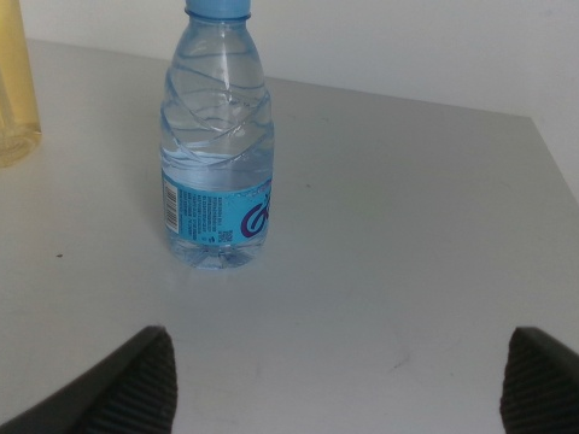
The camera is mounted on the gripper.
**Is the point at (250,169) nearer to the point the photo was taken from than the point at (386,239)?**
Yes

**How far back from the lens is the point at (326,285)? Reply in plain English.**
The picture puts the point at (326,285) at a depth of 349 millimetres.

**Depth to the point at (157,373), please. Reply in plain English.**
The camera depth at the point at (157,373) is 106 millimetres.

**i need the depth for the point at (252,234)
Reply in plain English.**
In camera coordinates, the point at (252,234) has a depth of 341 millimetres.

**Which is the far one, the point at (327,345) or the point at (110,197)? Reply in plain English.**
Comparing how far the point at (327,345) and the point at (110,197) are from the camera, the farther is the point at (110,197).

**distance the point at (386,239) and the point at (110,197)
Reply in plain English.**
The actual distance between the point at (386,239) and the point at (110,197) is close to 205 millimetres.

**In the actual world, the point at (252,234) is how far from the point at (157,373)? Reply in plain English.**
The real-world distance between the point at (252,234) and the point at (157,373) is approximately 235 millimetres.

